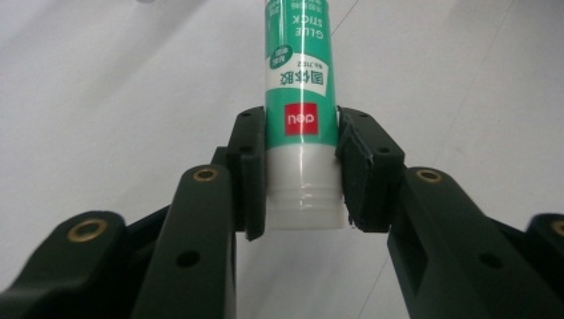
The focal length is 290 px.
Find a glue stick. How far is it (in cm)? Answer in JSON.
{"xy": [302, 164], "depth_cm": 7.8}
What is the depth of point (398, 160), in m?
0.068
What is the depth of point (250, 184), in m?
0.068
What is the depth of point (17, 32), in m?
0.159
